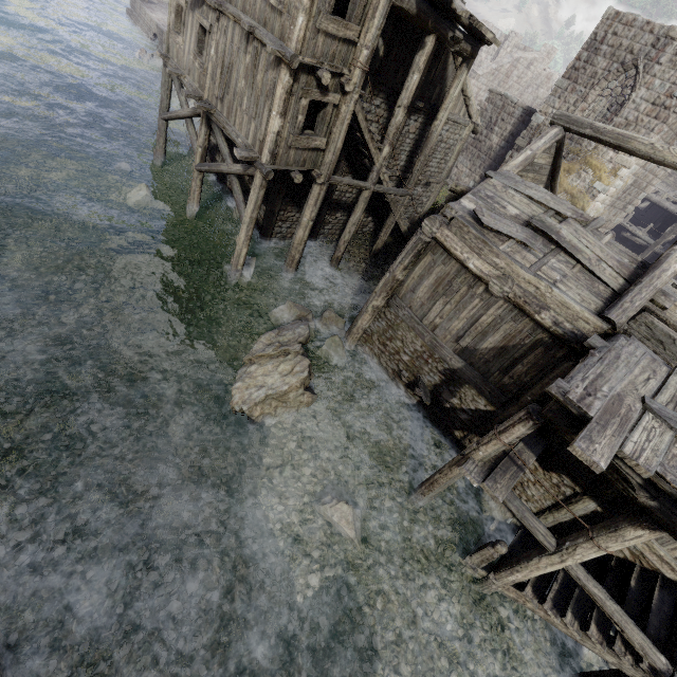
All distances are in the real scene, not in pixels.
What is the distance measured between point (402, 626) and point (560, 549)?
3.61 meters

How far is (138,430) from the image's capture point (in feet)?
26.8

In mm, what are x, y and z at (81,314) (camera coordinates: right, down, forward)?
(-7466, -693, 9852)

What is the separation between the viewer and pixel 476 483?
7.07 m

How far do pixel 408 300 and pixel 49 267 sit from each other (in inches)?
445

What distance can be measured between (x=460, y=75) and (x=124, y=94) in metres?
21.6

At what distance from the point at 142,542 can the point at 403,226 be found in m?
15.3

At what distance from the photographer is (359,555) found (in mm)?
7848

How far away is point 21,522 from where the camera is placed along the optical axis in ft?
20.6

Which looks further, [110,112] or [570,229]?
[110,112]

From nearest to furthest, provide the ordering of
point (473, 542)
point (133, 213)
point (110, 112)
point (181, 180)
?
point (473, 542) < point (133, 213) < point (181, 180) < point (110, 112)

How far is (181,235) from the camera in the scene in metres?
14.1

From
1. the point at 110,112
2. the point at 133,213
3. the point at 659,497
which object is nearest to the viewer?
the point at 659,497

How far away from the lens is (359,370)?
462 inches

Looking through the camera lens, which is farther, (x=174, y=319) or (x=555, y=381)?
(x=174, y=319)

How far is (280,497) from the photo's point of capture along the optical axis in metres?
8.18

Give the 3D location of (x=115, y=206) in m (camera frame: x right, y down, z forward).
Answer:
(-9.18, -5.43, 13.95)

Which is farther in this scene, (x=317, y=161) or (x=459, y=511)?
(x=317, y=161)

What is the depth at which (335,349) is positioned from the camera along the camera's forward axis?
37.9 ft

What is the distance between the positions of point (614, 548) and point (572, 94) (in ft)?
71.4

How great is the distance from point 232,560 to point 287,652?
6.23 feet

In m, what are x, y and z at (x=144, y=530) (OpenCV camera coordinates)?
(-3.92, 3.88, 6.84)

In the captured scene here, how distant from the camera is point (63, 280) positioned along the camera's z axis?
10383 mm
